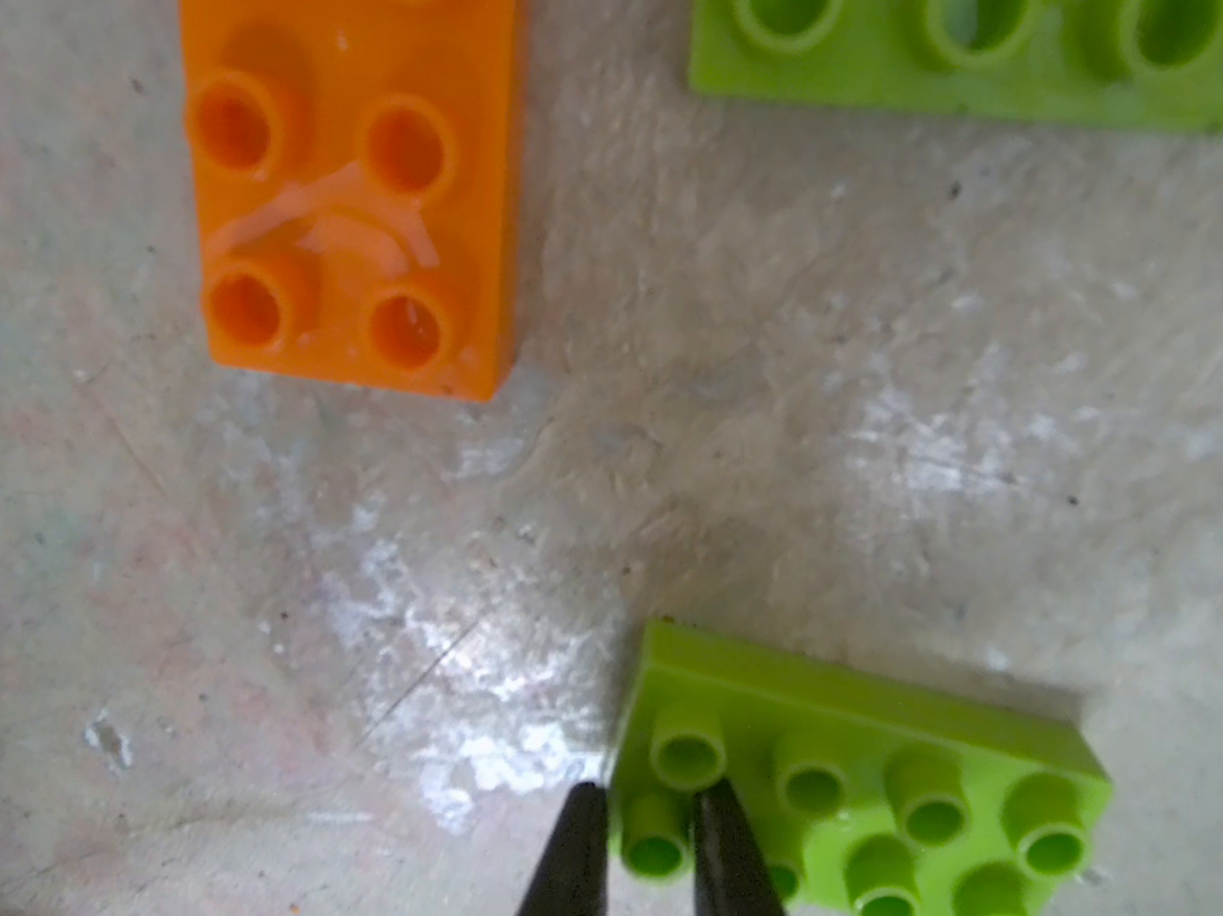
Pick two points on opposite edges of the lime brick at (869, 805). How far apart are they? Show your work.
Real span: about 6.2 cm
Endpoints: (619, 739), (1084, 863)
Span in the image = sqrt((1084 - 619)^2 + (863 - 739)^2) = 481 px
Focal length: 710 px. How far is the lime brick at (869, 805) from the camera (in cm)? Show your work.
Depth = focal length * real span / span in the image = 710 * 6.2 / 481 = 9.2 cm
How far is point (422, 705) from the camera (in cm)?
10.5
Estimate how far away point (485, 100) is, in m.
0.066
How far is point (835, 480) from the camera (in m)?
0.090
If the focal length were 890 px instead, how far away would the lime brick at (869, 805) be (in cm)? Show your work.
Depth = focal length * real span / span in the image = 890 * 6.2 / 481 = 11.5 cm
